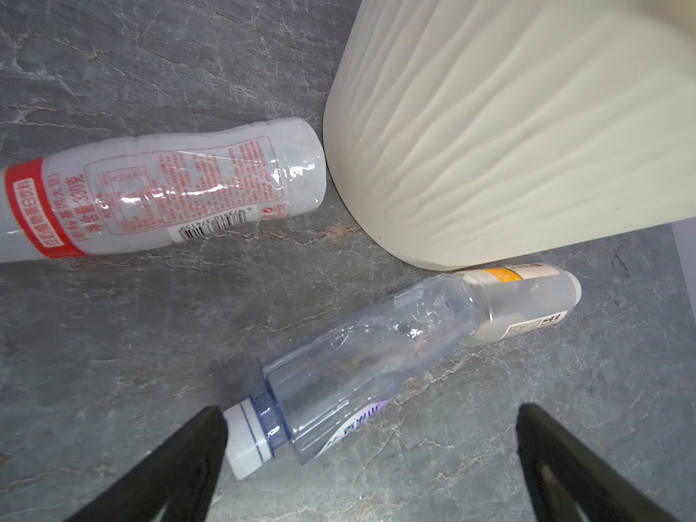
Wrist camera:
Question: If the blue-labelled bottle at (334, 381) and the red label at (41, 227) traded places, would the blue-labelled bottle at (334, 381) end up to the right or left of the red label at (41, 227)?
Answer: left

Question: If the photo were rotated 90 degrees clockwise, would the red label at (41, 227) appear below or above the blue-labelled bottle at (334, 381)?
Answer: above

